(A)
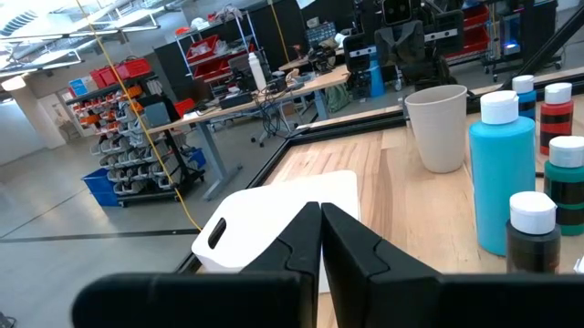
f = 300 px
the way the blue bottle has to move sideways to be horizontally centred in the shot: left.
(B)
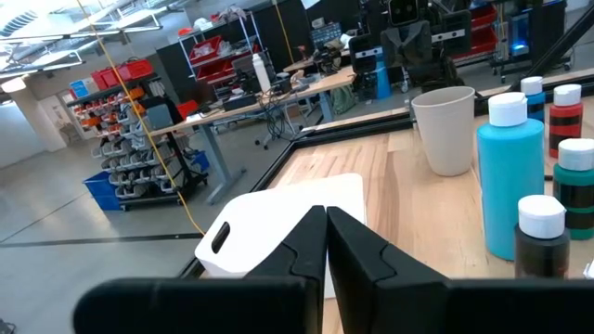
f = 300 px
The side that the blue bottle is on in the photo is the right.
